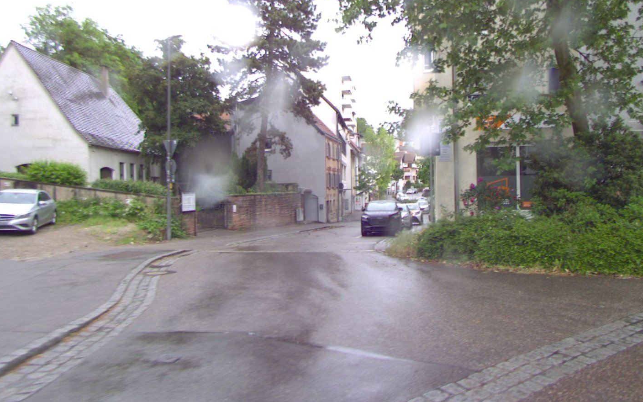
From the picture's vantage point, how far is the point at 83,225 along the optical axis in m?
18.0

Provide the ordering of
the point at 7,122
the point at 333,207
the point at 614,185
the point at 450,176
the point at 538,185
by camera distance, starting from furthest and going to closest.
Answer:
1. the point at 333,207
2. the point at 7,122
3. the point at 450,176
4. the point at 538,185
5. the point at 614,185

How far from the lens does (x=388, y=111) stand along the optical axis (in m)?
12.6

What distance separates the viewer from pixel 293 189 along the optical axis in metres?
34.5

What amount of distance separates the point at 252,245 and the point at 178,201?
5172mm

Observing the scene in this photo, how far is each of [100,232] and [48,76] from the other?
18.1m

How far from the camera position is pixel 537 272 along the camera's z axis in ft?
28.1

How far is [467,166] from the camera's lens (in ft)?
56.7

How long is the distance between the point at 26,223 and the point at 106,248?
11.6 feet

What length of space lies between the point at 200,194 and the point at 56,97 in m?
11.4

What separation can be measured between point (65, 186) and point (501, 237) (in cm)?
1905

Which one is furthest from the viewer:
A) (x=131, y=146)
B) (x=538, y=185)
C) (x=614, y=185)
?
(x=131, y=146)

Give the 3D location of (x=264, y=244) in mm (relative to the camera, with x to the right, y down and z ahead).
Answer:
(-2063, 1515, 16461)

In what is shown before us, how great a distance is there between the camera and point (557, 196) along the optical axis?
9991mm

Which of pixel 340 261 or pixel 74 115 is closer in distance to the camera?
pixel 340 261

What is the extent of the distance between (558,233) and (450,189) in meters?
8.38

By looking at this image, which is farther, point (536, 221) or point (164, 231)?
point (164, 231)

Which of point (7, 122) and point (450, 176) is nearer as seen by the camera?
point (450, 176)

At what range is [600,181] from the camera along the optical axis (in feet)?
32.8

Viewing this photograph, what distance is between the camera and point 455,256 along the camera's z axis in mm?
10194

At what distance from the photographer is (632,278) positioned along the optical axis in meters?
7.62

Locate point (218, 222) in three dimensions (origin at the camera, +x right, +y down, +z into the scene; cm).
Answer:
(-585, 115, 2582)

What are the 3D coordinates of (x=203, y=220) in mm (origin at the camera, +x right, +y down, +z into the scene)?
(-6731, 1075, 25949)
